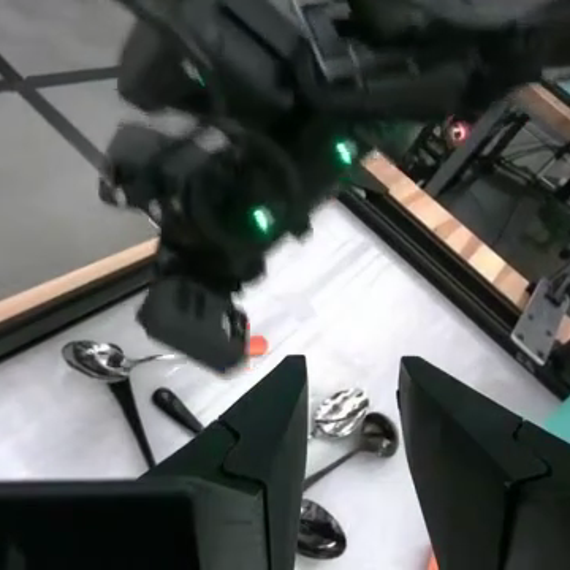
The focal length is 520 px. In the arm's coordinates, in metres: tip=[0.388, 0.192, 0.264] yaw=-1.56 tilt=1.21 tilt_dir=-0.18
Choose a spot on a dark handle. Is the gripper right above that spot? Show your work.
Dark handle: pixel (168, 402)
Where the gripper would land: below the picture
Offset right in the picture: about 0.003 m
Offset up in the picture: about 0.149 m
Picture right, in the arm's axes = (cos(yaw), sin(yaw)) = (cos(-1.56), sin(-1.56)) = (0.011, -1.000)
Picture up, in the arm's axes = (-sin(yaw), cos(yaw)) = (1.000, 0.011)
Move = offset right * picture right + offset up * picture up = 0.003 * (0.011, -1.000) + 0.149 * (1.000, 0.011) = (0.149, -0.001) m
New position = tip + move = (0.388, 0.192) + (0.149, -0.001) = (0.537, 0.191) m
Length of the move = sqrt(0.149^2 + (-0.001)^2) = 0.149 m
Lined up (within 0.02 m)? 0.149 >= 0.02, so no
